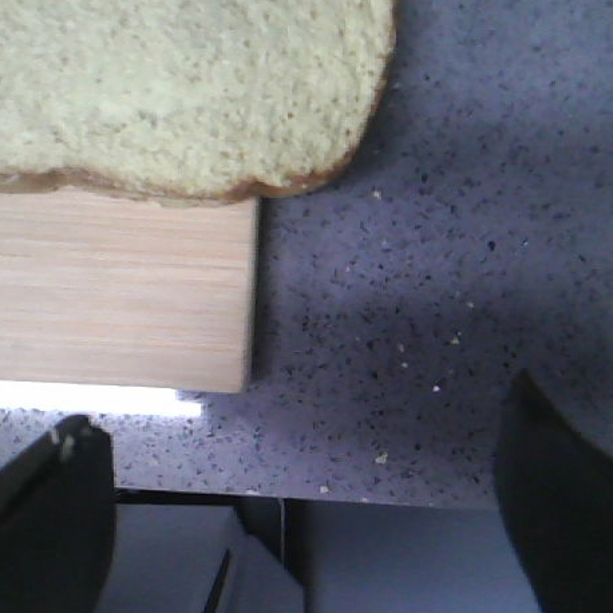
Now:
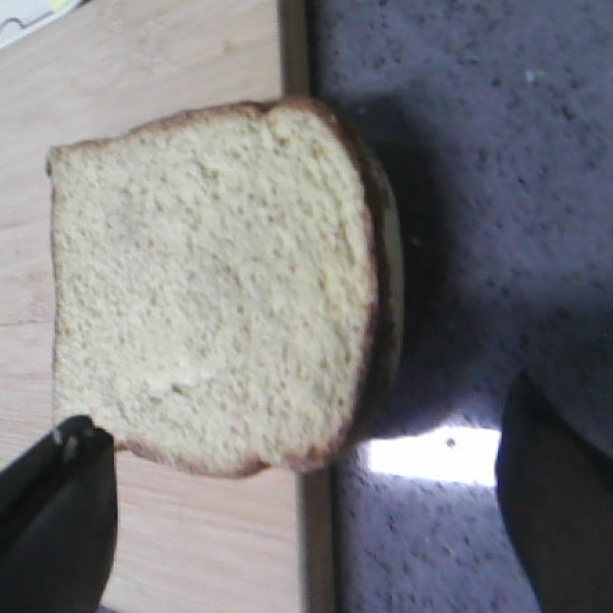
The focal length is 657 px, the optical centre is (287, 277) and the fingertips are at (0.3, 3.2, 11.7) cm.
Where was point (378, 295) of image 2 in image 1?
[393, 48]
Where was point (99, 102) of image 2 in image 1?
out of view
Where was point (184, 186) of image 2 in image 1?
out of view
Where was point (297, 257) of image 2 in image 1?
[319, 5]
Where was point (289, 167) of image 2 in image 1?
out of view
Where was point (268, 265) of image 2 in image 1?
[286, 7]
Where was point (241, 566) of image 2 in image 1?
[177, 300]
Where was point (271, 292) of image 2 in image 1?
[286, 32]
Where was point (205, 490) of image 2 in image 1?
[130, 233]
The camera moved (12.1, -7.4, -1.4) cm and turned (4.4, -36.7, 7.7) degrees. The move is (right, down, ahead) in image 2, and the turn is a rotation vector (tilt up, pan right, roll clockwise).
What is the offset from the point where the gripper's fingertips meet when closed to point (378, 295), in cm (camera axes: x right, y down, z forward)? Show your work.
In image 1: (393, 48)
Lens distortion: small
With the camera's turn undone = (393, 48) rotated by (-4.4, 36.7, -7.7) degrees = (899, -22)
Disparity in x = 899 − 378 = 521 px
Pixels from centre = 899 − 287 = 612 px
Depth = (focal length × move right − pixels from centre × move ahead) ÷ disparity = (657 × 12.1 − 612 × (-1.4)) ÷ 521 = (7949.7 − (-856.8)) ÷ 521 = 8806.5 ÷ 521 = 16.9 cm
Right of the camera = (x − centre x) × depth ÷ focal length = (378 − 287) × 16.9 ÷ 657 = 2.3 cm
Down from the camera = (y − centre y) × depth ÷ focal length = (295 − 277) × 16.9 ÷ 657 = 0.5 cm
From the fingertips = (right, down, depth) − fingertips = (2.3, 0.5, 16.9) − (0.3, 3.2, 11.7) = (2.0, -2.7, 5.2) cm
Between the fingers? no
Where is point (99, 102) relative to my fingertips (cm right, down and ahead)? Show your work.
In image 1: out of view, so can't triangulate
Estimated depth ≈ 27.2 cm
Right of the camera = (x − centre x) × depth ÷ focal length = (99 − 287) × 27.2 ÷ 657 = -7.8 cm
Down from the camera = (y − centre y) × depth ÷ focal length = (102 − 277) × 27.2 ÷ 657 = -7.2 cm
From the fingertips = (right, down, depth) − fingertips = (-7.8, -7.2, 27.2) − (0.3, 3.2, 11.7) = (-8.1, -10.4, 15.5) cm
Between the fingers? no
